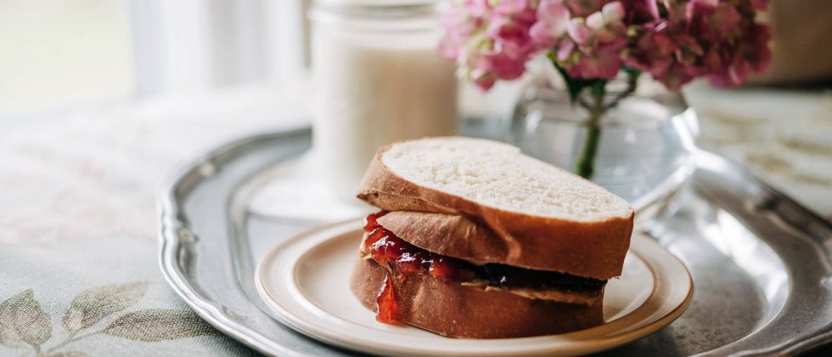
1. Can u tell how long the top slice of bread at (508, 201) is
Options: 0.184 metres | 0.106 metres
0.106 metres
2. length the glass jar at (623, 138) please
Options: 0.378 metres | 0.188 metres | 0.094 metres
0.094 metres
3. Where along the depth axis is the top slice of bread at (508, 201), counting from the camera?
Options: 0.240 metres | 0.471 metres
0.471 metres
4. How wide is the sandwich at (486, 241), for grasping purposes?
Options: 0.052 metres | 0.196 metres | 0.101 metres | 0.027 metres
0.101 metres
